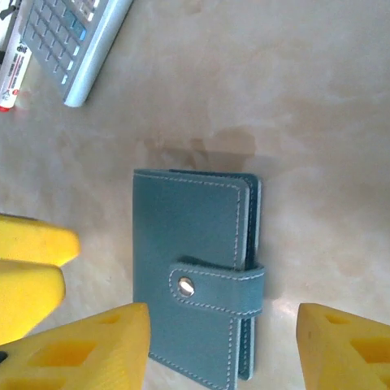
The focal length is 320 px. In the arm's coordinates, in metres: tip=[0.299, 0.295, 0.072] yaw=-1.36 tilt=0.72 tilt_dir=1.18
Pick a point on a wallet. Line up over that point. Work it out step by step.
Wallet: pixel (193, 268)
Spot straight below the gripper: (303, 269)
Offset right in the picture: about -0.047 m
Offset up in the picture: about -0.002 m
Picture right, in the arm's axes = (cos(yaw), sin(yaw)) = (cos(-1.36), sin(-1.36)) = (0.209, -0.978)
Picture up, in the arm's axes = (-sin(yaw), cos(yaw)) = (0.978, 0.209)
Move = offset right * picture right + offset up * picture up = -0.047 * (0.209, -0.978) + (-0.002) * (0.978, 0.209) = (-0.012, 0.046) m
Goal = tip + move = (0.299, 0.295) + (-0.012, 0.046) = (0.287, 0.341) m
Distance to move = sqrt((-0.012)^2 + 0.046^2) = 0.048 m
Lined up already (within 0.02 m)? 0.048 >= 0.02, so no
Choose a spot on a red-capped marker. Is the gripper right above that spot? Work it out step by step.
Red-capped marker: pixel (11, 73)
Spot straight below the gripper: (303, 269)
Offset right in the picture: about -0.239 m
Offset up in the picture: about 0.127 m
Picture right, in the arm's axes = (cos(yaw), sin(yaw)) = (cos(-1.36), sin(-1.36)) = (0.209, -0.978)
Picture up, in the arm's axes = (-sin(yaw), cos(yaw)) = (0.978, 0.209)
Move = offset right * picture right + offset up * picture up = -0.239 * (0.209, -0.978) + 0.127 * (0.978, 0.209) = (0.074, 0.260) m
Goal = tip + move = (0.299, 0.295) + (0.074, 0.260) = (0.373, 0.555) m
Distance to move = sqrt(0.074^2 + 0.260^2) = 0.270 m
Lined up (within 0.02 m)? 0.270 >= 0.02, so no
